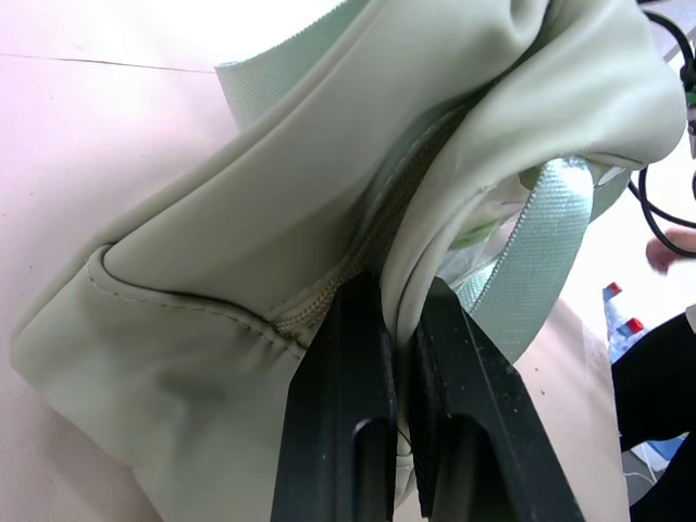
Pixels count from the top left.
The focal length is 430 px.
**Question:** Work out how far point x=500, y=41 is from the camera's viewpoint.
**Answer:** 7.0 cm

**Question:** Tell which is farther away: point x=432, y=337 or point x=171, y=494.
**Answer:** point x=171, y=494

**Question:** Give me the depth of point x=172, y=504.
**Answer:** 9.0 cm

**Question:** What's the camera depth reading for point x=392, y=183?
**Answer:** 7.7 cm

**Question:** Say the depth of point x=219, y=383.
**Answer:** 9.7 cm

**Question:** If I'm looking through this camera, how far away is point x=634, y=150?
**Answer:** 8.3 cm

